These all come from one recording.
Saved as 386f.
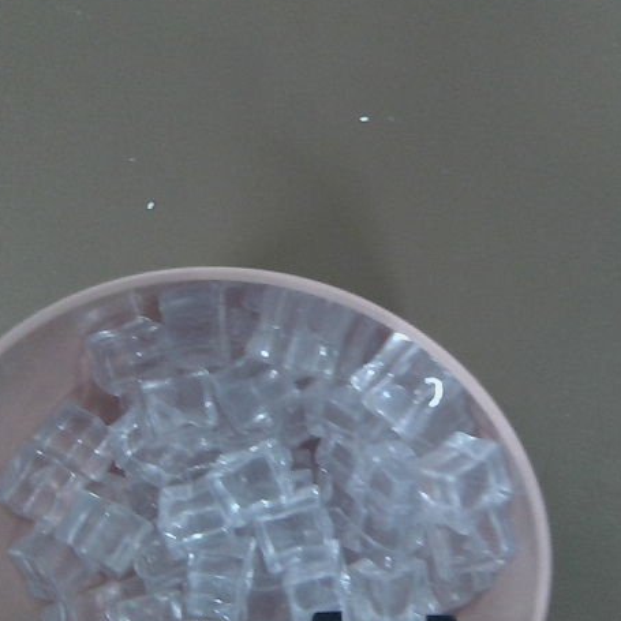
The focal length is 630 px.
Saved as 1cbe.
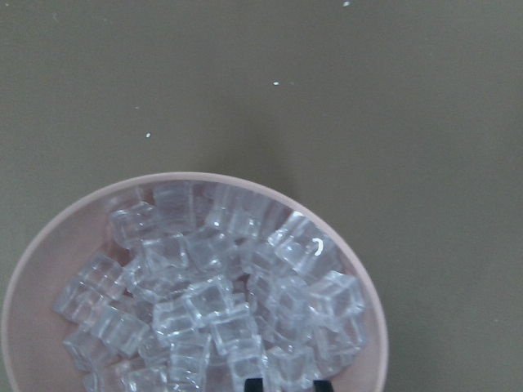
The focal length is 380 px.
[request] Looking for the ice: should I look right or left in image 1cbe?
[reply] Left
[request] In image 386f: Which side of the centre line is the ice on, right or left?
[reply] Left
